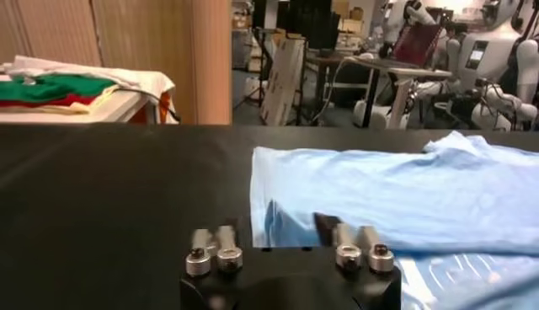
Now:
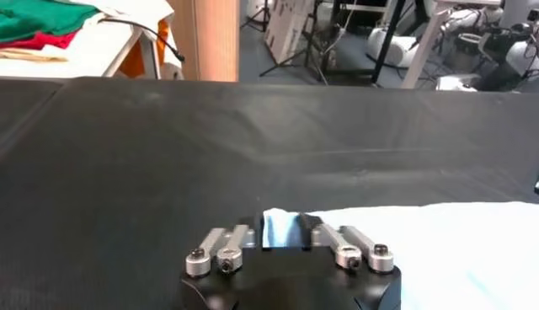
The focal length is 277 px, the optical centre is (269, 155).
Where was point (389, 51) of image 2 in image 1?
[371, 119]
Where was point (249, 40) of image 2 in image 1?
[247, 115]
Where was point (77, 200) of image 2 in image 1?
[86, 188]
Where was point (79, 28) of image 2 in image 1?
[99, 93]
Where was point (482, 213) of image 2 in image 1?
[385, 196]
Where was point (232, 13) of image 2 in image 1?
[226, 88]
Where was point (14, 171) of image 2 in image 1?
[44, 172]
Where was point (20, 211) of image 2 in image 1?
[46, 192]
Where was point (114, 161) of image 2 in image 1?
[115, 168]
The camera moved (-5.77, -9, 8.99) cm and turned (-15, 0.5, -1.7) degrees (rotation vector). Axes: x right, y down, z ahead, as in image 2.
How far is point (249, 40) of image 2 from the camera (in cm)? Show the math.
Match in image 1: (247, 115)
Lens distortion: small
Without the rotation = (247, 115) rotated by (15, -0.5, 1.7) degrees = (245, 35)
Disparity in y = 35 − 40 = -5 px, too small to triangulate
Depth ≈ 288.5 cm
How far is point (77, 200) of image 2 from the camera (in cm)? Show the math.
Match in image 1: (86, 188)
Lens distortion: small
Without the rotation = (86, 188) rotated by (15, -0.5, 1.7) degrees = (82, 109)
Disparity in y = 109 − 200 = -91 px
Pixels from centre = 109 − 155 = -46 px
Depth = (focal length × move down − pixels from centre × move ahead) / disparity = (277 × (-9) − (-46) × 8.99) / (-91) = (-2493 − (-413.54)) / (-91) = -2079.46 / (-91) = 22.9 cm
